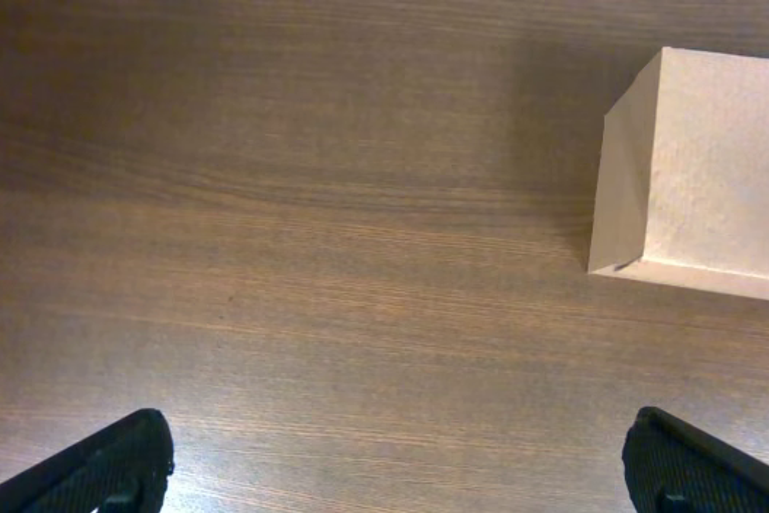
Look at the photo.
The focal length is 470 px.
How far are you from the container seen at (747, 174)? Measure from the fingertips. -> The gap from the gripper tips to the container seen at (747, 174) is around 11.2 inches.
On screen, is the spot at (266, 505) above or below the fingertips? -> In the photo, the spot at (266, 505) is below the fingertips.
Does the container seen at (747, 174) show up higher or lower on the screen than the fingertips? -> In the picture, the container seen at (747, 174) appears higher than the fingertips.
